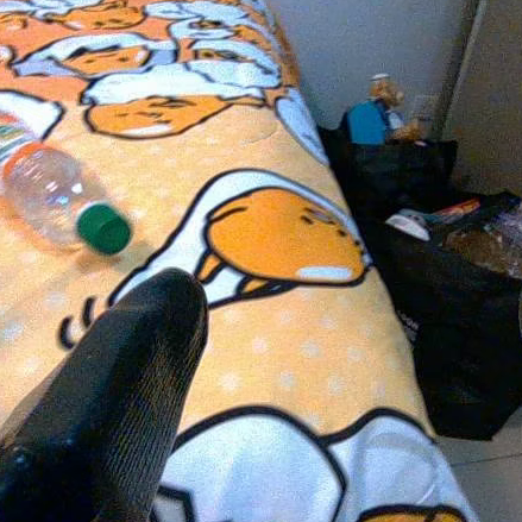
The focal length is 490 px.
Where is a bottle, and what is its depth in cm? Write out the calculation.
Location: (44, 182)
Edges: (16, 210), (65, 153)
Size in pixels = √((65 − 16)² + (210 − 153)²) = 75 px
True size ≈ 4.8 cm
Depth = focal length × true size / size in pixels = 490 × 4.8 / 75 = 31.4 cm
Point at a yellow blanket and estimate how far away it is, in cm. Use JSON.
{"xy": [157, 77], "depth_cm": 54.6}
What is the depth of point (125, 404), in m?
0.062
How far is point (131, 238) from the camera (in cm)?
32.5
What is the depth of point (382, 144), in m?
1.170
